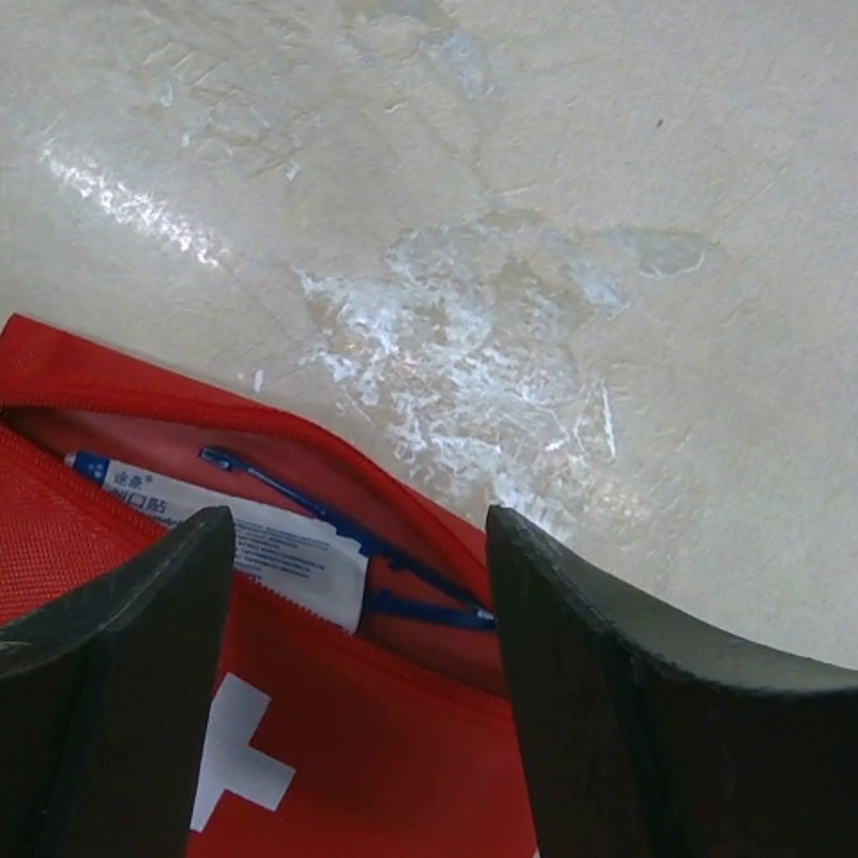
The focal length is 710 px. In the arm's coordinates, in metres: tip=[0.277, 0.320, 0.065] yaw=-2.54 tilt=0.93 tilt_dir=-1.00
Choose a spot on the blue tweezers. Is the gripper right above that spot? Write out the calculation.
Blue tweezers: pixel (372, 546)
Going straight down, the gripper lands at: (354, 514)
Offset right in the picture: about 0.005 m
Offset up in the picture: about -0.009 m
Picture right, in the arm's axes = (cos(yaw), sin(yaw)) = (cos(-2.54), sin(-2.54)) = (-0.824, -0.566)
Picture up, in the arm's axes = (-sin(yaw), cos(yaw)) = (0.566, -0.824)
Move = offset right * picture right + offset up * picture up = 0.005 * (-0.824, -0.566) + (-0.009) * (0.566, -0.824) = (-0.009, 0.005) m
New position = tip + move = (0.277, 0.320) + (-0.009, 0.005) = (0.268, 0.325) m
Length of the move = sqrt((-0.009)^2 + 0.005^2) = 0.010 m
Lined up (within 0.02 m)? 0.010 < 0.02, so yes
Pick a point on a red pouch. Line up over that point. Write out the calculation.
Red pouch: pixel (379, 751)
Going straight down, the gripper lands at: (354, 514)
Offset right in the picture: about 0.005 m
Offset up in the picture: about -0.052 m
Picture right, in the arm's axes = (cos(yaw), sin(yaw)) = (cos(-2.54), sin(-2.54)) = (-0.824, -0.566)
Picture up, in the arm's axes = (-sin(yaw), cos(yaw)) = (0.566, -0.824)
Move = offset right * picture right + offset up * picture up = 0.005 * (-0.824, -0.566) + (-0.052) * (0.566, -0.824) = (-0.034, 0.040) m
New position = tip + move = (0.277, 0.320) + (-0.034, 0.040) = (0.243, 0.360) m
Length of the move = sqrt((-0.034)^2 + 0.040^2) = 0.052 m
Lined up before moving (within 0.02 m)? 0.052 >= 0.02, so no
